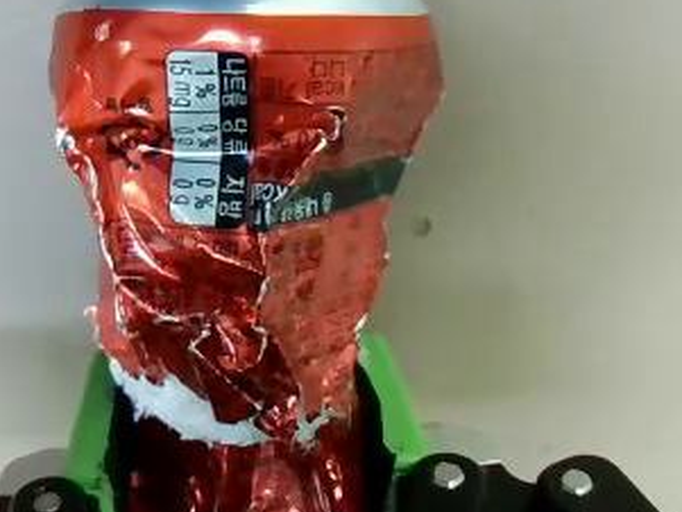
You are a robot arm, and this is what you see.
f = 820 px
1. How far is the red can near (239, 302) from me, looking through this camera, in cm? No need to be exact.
Approximately 10 cm.
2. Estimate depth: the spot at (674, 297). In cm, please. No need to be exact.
About 17 cm.
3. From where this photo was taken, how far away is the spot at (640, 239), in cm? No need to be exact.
16 cm, roughly.
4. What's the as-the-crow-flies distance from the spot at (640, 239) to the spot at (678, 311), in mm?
22 mm or so.
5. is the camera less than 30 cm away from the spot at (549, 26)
Yes.
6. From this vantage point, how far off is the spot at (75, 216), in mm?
I'd say 148 mm.
